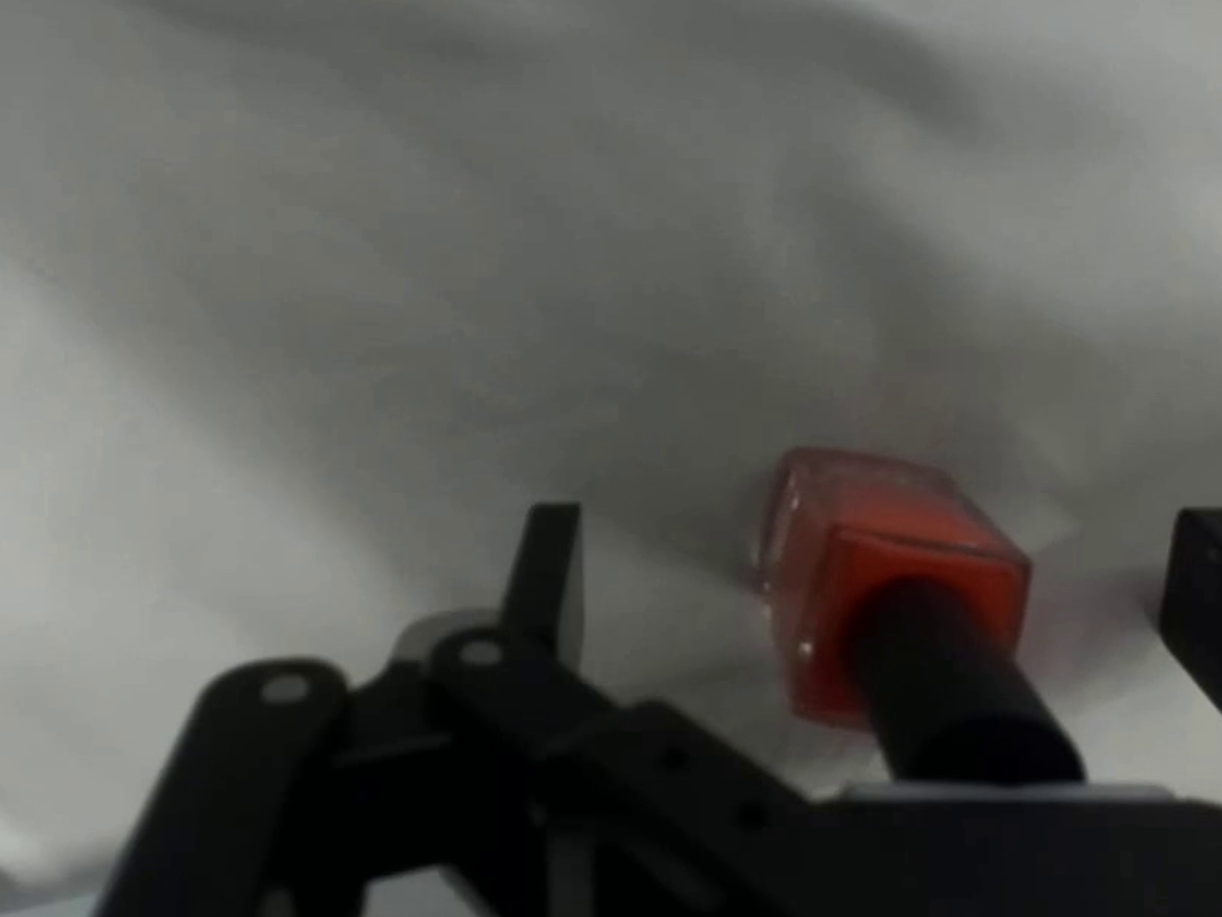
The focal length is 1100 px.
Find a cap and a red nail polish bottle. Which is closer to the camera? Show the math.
Cap: at (965, 704), depth ≈ 11.4 cm
Red nail polish bottle: at (883, 562), depth ≈ 13.7 cm
Compare the depths: 11.4 < 13.7
Closer to the camera: cap
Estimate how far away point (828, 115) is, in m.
0.163
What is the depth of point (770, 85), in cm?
16.2
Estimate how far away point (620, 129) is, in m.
0.164
